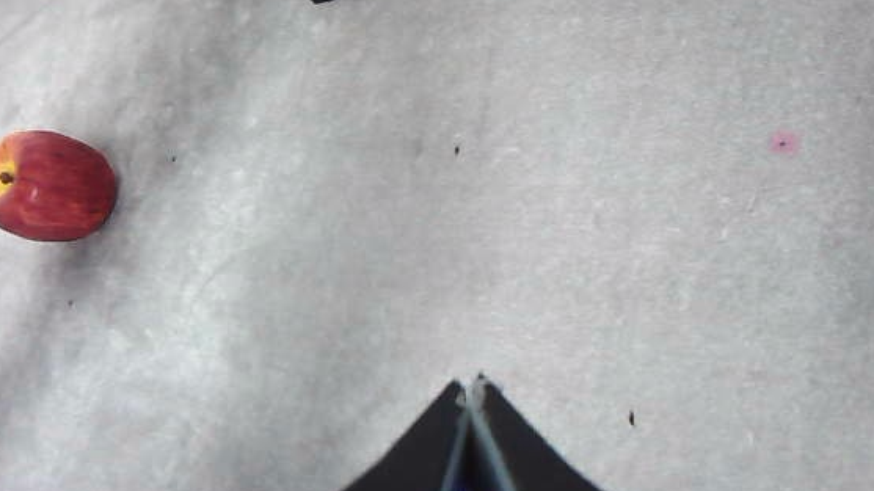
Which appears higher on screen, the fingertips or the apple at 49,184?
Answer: The apple at 49,184
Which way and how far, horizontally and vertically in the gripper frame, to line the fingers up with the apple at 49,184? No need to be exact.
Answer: 0.27 metres left / 0.04 metres down
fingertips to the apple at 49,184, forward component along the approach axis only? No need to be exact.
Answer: About 0.32 metres
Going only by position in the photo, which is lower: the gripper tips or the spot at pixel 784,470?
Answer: The spot at pixel 784,470
